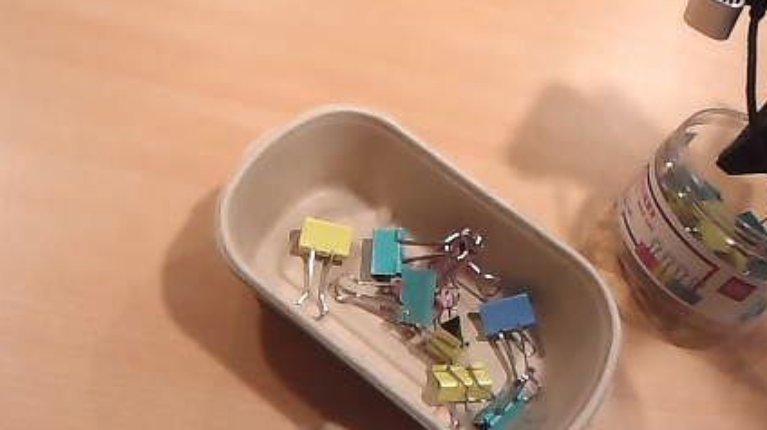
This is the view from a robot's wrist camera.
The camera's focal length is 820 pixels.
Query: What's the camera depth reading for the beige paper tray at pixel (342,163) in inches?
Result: About 16.6 in from the camera.
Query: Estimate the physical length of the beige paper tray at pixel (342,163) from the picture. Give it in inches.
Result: Maybe 7.3 in.
